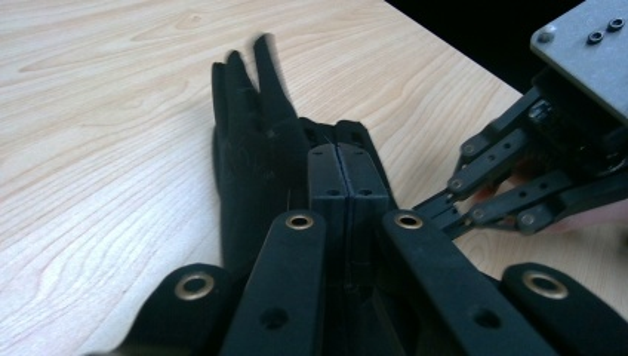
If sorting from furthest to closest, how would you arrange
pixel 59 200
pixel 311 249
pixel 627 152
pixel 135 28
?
1. pixel 135 28
2. pixel 59 200
3. pixel 627 152
4. pixel 311 249

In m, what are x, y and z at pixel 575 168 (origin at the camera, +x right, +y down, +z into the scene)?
(0.125, -0.005, 0.152)

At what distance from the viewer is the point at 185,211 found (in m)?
0.19

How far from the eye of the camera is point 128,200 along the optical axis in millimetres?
181

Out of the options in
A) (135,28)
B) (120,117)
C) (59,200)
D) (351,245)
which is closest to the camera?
(351,245)

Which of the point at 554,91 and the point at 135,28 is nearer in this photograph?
the point at 554,91

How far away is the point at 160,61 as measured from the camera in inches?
9.79

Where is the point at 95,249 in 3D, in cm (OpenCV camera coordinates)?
(-11.2, 3.7, 16.3)

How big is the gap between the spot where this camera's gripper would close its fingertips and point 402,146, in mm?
171

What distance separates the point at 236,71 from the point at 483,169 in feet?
0.51

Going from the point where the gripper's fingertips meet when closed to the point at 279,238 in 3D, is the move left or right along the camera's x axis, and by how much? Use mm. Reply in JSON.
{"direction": "left", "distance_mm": 18}

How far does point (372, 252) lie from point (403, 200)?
0.15 meters

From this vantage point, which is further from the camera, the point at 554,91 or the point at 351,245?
the point at 554,91

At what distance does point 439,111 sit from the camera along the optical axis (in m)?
0.31

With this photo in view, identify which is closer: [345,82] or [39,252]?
[39,252]

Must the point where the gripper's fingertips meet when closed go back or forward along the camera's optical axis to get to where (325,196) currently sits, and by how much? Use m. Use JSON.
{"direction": "back", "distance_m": 0.026}

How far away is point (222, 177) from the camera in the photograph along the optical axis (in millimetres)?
177

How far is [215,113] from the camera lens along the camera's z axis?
0.651ft

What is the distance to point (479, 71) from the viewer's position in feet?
1.23

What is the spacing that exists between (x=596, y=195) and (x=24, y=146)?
0.30 metres

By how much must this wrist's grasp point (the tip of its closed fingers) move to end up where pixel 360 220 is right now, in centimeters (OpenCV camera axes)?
(0.3, 0.9, -2.5)

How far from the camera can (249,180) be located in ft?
0.53

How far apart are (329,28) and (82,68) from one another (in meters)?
0.23

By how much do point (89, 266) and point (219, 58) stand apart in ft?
0.60

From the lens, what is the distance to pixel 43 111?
0.20m

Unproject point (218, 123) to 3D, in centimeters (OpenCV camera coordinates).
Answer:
(-5.8, -3.3, 19.4)

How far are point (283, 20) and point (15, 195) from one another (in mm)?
263
